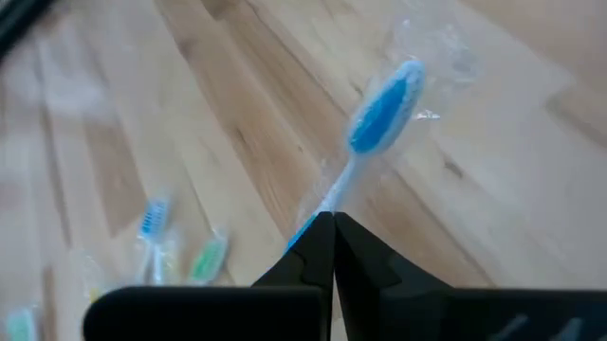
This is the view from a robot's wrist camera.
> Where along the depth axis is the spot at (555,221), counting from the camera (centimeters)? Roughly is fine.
14 centimeters
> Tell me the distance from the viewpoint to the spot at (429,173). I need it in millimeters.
166 millimeters
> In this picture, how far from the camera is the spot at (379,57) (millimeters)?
198 millimeters
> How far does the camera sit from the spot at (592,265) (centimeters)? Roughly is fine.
13 centimeters
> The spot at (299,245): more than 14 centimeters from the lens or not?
No
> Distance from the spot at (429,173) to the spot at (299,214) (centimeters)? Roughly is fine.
8 centimeters
